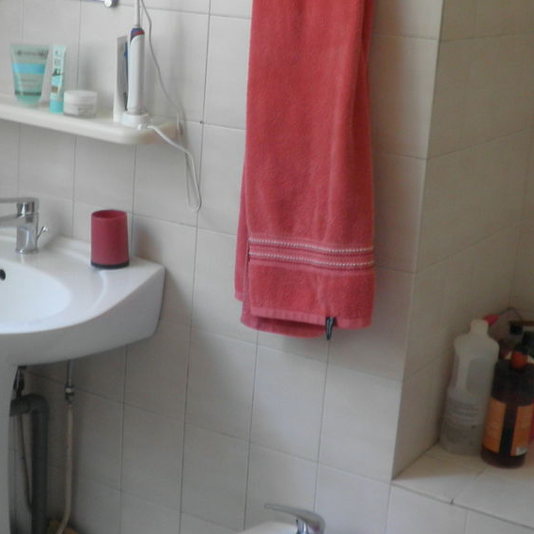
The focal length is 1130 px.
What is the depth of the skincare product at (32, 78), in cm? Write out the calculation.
Edge pixels: (29, 44), (29, 105)
True size ~ 12.2 cm
Size in the image = 105 - 44 = 61 px
Depth = focal length * true size / size in the image = 1130 * 12.2 / 61 = 226.0 cm
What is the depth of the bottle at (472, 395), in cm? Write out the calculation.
Edge pixels: (481, 319), (458, 453)
True size ~ 27.2 cm
Size in the image = sqrt((481 - 458)**2 + (453 - 319)**2) = 136 px
Depth = focal length * true size / size in the image = 1130 * 27.2 / 136 = 226.0 cm
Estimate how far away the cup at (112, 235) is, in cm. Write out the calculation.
Edge pixels: (109, 209), (109, 268)
True size ~ 11.6 cm
Size in the image = 268 - 209 = 59 px
Depth = focal length * true size / size in the image = 1130 * 11.6 / 59 = 222.2 cm
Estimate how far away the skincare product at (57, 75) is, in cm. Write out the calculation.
Edge pixels: (58, 44), (54, 113)
True size ~ 13.5 cm
Size in the image = sqrt((58 - 54)**2 + (113 - 44)**2) = 69 px
Depth = focal length * true size / size in the image = 1130 * 13.5 / 69 = 221.1 cm
